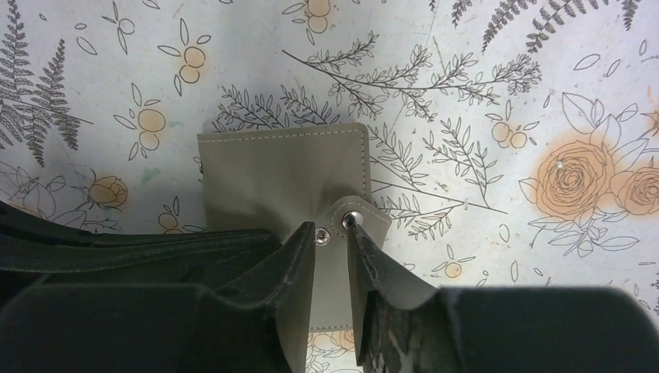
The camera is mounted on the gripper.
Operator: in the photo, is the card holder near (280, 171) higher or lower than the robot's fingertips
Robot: higher
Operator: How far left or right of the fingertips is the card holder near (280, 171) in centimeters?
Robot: left: 2.3 cm
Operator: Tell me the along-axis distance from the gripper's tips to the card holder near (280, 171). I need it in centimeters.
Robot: 2.2 cm
